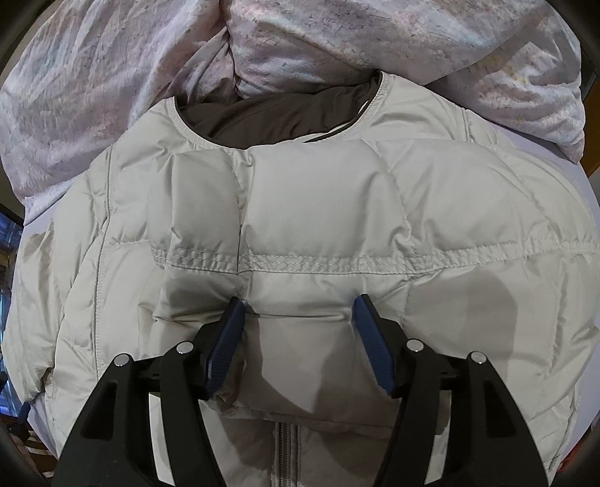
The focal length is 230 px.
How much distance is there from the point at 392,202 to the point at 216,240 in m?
0.089

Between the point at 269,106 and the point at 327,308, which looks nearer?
the point at 327,308

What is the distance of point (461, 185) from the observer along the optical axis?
0.108m

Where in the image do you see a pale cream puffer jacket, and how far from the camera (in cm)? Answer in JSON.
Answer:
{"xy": [322, 209], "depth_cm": 11.0}

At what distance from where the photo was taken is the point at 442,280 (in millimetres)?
105

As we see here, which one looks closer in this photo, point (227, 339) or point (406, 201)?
point (227, 339)

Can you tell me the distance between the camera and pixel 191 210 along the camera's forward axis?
0.309 ft

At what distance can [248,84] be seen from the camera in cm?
18.5

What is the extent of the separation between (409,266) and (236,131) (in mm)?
150

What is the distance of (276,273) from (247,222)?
29mm

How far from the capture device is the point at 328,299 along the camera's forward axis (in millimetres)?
109

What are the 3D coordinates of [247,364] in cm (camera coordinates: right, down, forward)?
(-2.6, 6.1, 10.2)

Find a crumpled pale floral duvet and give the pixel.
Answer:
(337, 41)

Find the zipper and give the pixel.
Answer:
[285,445]

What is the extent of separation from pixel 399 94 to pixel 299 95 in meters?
0.086

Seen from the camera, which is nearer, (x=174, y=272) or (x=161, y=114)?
(x=174, y=272)

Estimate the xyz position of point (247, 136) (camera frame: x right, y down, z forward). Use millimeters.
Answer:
(-39, -79, 155)

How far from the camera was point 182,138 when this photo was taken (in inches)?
6.08

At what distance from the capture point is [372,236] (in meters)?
0.111

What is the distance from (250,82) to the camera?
0.183 m
